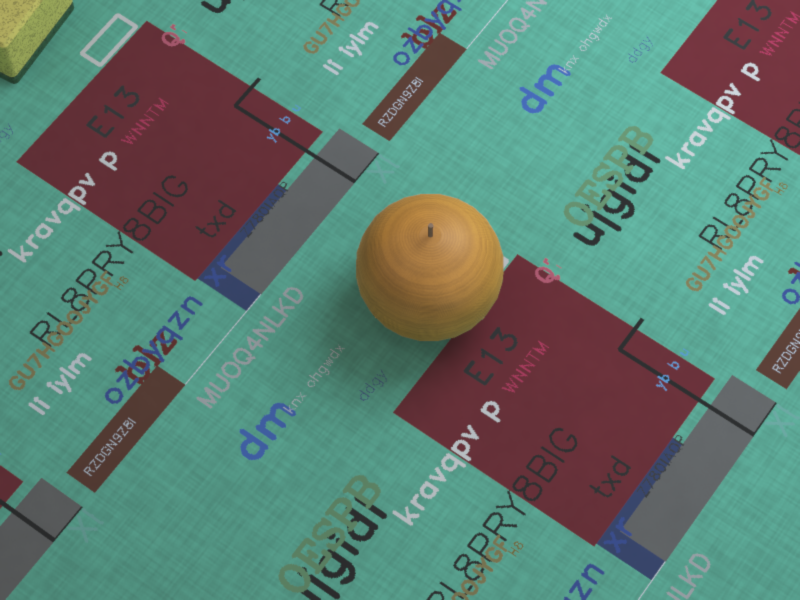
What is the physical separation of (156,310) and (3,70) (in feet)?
0.539

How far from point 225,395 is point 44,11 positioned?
0.238 m

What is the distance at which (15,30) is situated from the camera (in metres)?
1.131

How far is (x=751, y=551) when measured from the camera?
1043 millimetres

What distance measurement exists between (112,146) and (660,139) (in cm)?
29.3

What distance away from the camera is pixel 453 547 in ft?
3.424

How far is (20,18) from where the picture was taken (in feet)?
3.719

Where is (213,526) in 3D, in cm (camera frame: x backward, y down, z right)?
(-104.9, 11.1, -9.1)

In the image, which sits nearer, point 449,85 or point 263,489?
point 263,489

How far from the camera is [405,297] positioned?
41.01 inches

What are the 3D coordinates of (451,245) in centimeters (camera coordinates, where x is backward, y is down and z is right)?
(-104.1, -2.7, 2.5)

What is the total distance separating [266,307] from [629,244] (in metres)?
0.192

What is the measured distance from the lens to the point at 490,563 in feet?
3.413

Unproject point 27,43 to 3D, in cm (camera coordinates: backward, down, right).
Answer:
(-114.8, -13.8, -20.0)

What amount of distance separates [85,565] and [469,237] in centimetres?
24.6

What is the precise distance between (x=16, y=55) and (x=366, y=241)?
0.230 meters

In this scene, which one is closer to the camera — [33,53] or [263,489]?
[263,489]

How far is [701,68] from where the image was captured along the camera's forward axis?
3.823 ft

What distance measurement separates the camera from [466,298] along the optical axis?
3.428ft

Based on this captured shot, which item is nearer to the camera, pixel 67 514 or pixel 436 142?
pixel 67 514

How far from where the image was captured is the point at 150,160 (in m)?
1.140
